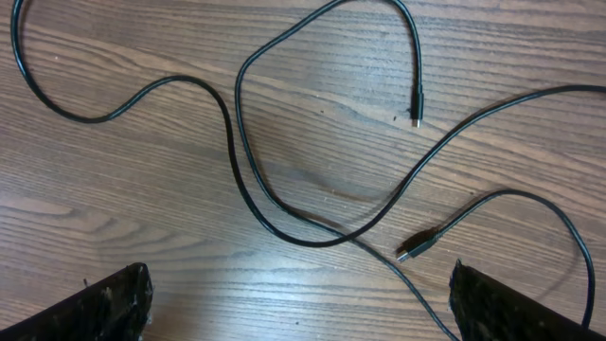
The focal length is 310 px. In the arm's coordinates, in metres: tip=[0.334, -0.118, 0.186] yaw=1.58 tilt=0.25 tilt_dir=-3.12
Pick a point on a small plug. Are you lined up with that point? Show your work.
Small plug: at (423, 240)
Going straight down, the gripper lands at: (303, 165)
Gap right in the image ≈ 0.115 m
Gap up in the image ≈ -0.070 m
Image right, in the arm's axes = (cos(yaw), sin(yaw)) = (cos(1.58), sin(1.58)) = (-0.009, 1.000)
Image up, in the arm's axes = (-sin(yaw), cos(yaw)) = (-1.000, -0.009)
Move = gap right * image right + gap up * image up = 0.115 * (-0.009, 1.000) + (-0.070) * (-1.000, -0.009) = (0.069, 0.116) m
New position = tip + move = (0.334, -0.118) + (0.069, 0.116) = (0.403, -0.002) m
Distance to move = sqrt(0.069^2 + 0.116^2) = 0.135 m
Lined up (within 0.02 m)? 0.135 >= 0.02, so no
